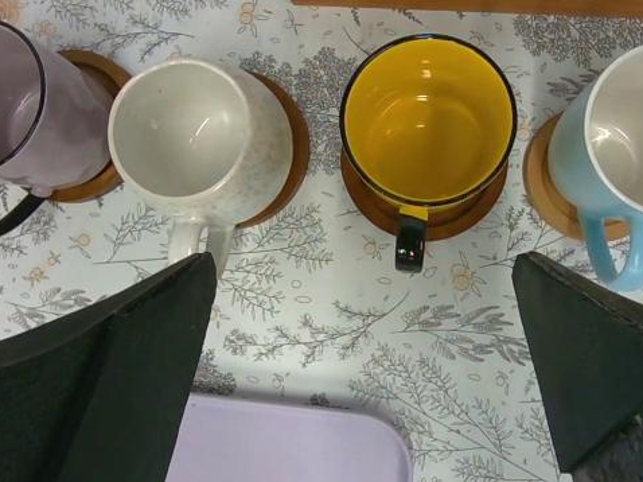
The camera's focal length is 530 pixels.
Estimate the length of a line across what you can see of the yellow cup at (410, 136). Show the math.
True size ~ 8.5 cm
Edge pixels: (348, 85), (478, 192)
Size in pixels = sqrt((478 - 348)**2 + (192 - 85)**2) = 168 px
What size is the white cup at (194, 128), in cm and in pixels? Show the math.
True size ~ 9.6 cm
Edge pixels: (158, 65), (245, 219)
Size in pixels = sqrt((245 - 158)**2 + (219 - 65)**2) = 177 px
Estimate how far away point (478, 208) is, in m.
0.341
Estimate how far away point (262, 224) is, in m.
0.360
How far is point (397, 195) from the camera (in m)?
0.261
